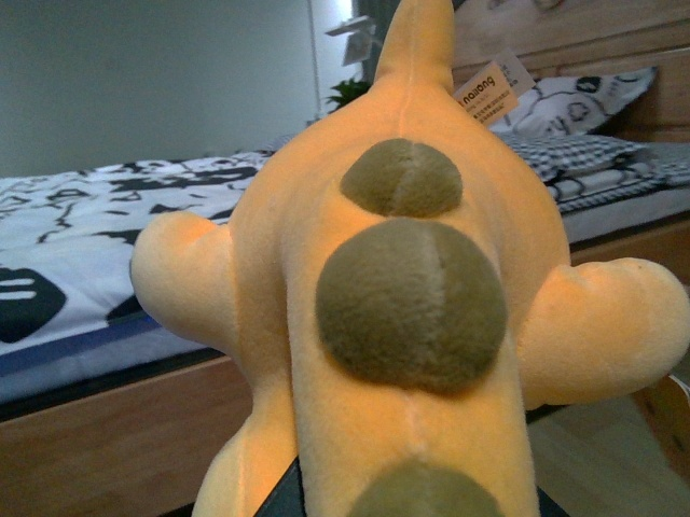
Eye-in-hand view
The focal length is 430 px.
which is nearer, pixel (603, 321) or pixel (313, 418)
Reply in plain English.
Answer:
It looks like pixel (313, 418) is nearer.
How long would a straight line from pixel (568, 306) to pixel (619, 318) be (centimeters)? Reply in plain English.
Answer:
Best guess: 1.3 cm.
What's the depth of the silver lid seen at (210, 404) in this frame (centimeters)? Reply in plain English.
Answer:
This photo doesn't show any silver lid.
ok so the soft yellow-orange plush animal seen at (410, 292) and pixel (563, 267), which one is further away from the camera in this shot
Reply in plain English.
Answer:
Pixel (563, 267) is the farther one.
